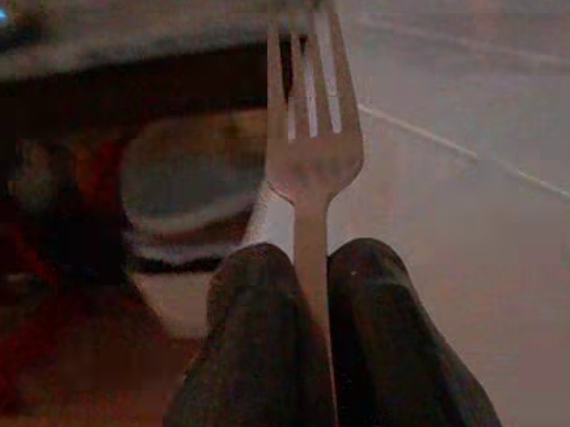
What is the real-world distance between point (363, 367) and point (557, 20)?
12.76 inches

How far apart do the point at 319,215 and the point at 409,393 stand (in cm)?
5.4

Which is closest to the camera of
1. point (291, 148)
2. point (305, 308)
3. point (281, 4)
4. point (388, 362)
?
point (388, 362)

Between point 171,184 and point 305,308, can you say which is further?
point 171,184

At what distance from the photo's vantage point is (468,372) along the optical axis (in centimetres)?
6.8

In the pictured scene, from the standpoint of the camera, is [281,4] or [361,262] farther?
[281,4]

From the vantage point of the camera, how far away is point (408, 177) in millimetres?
215

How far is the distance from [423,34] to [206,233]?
0.631 metres

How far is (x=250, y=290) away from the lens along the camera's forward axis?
7.6 centimetres

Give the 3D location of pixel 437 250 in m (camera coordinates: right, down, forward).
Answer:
(0.051, 0.013, 0.179)

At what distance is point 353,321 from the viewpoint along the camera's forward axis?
0.243 feet

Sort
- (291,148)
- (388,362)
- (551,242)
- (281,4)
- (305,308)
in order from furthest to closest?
(281,4)
(551,242)
(291,148)
(305,308)
(388,362)

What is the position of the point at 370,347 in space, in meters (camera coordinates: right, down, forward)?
(0.011, 0.017, 0.068)

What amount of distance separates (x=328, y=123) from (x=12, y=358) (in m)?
1.012

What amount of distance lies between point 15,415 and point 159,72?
80.1 centimetres

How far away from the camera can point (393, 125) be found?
0.823ft

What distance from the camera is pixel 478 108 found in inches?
9.92

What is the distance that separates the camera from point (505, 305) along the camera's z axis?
0.158 metres

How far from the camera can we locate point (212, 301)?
0.084 meters

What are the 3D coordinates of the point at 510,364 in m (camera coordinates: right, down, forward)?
(0.060, 0.041, 0.142)

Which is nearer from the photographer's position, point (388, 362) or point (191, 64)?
point (388, 362)

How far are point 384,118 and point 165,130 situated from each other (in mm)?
939

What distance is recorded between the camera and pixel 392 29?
358 millimetres
